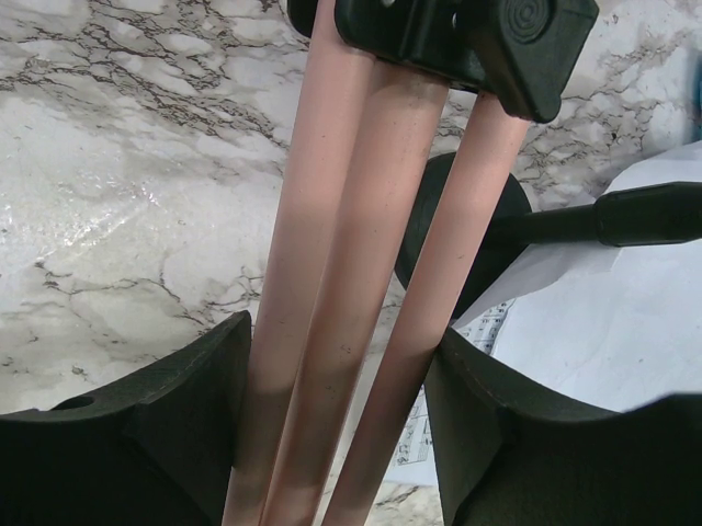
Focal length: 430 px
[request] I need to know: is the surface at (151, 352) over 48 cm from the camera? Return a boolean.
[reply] False
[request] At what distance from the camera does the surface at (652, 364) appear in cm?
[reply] I'd estimate 35.6 cm.
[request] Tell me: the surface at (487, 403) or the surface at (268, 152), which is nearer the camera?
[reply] The surface at (487, 403) is the nearer one.
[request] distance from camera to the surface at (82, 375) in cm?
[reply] 20.6 cm from the camera.
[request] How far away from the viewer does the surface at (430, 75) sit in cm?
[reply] About 8.9 cm from the camera.
